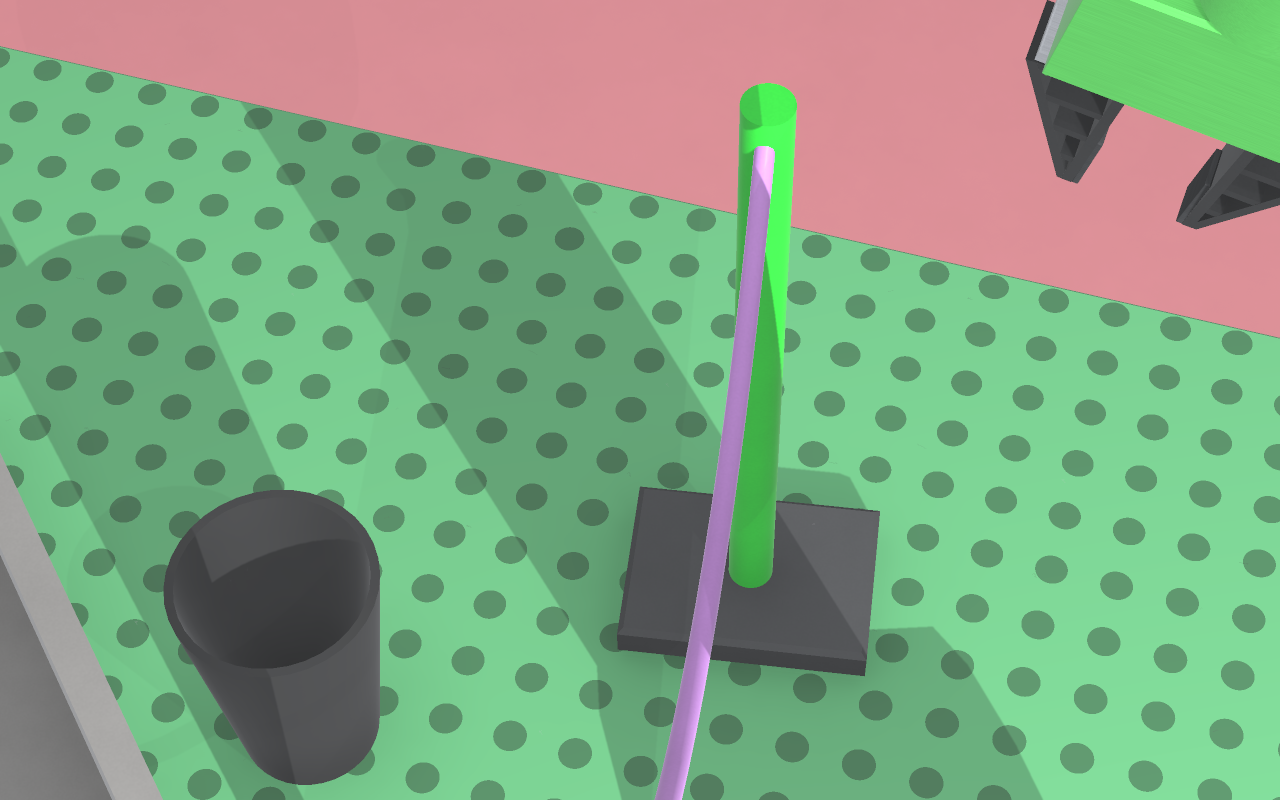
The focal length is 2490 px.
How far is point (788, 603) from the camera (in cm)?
87.1
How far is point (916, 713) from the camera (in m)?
0.86
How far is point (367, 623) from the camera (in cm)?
77.8
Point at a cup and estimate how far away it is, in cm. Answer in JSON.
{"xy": [283, 612], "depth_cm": 84.8}
